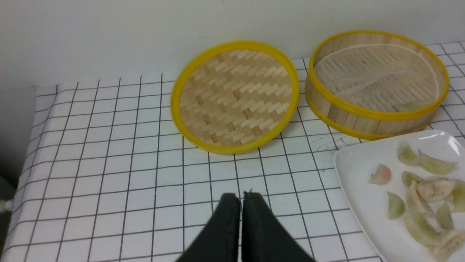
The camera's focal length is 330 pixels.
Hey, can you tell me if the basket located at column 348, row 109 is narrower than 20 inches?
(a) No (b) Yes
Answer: b
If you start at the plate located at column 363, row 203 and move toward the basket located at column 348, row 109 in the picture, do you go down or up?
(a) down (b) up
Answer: b
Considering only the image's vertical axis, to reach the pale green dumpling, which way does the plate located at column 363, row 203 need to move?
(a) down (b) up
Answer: b
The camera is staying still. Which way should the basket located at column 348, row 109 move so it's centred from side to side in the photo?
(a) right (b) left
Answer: b
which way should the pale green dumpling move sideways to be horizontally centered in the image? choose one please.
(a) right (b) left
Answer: b
